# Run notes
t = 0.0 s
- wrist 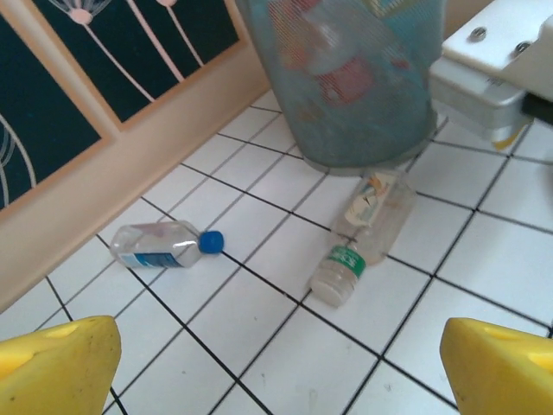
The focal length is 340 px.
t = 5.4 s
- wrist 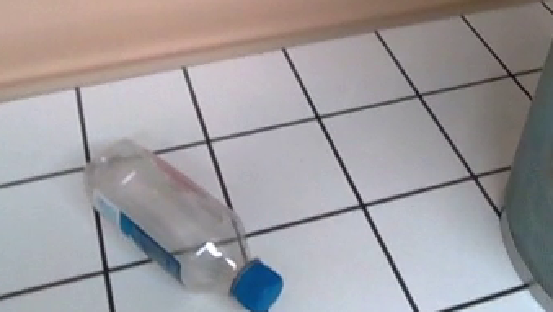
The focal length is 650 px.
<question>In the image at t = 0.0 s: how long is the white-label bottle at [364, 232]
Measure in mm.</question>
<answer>164</answer>
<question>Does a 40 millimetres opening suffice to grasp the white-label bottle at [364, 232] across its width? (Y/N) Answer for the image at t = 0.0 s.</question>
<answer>N.</answer>
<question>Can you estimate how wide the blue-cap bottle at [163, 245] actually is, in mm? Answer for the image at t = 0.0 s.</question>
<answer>62</answer>
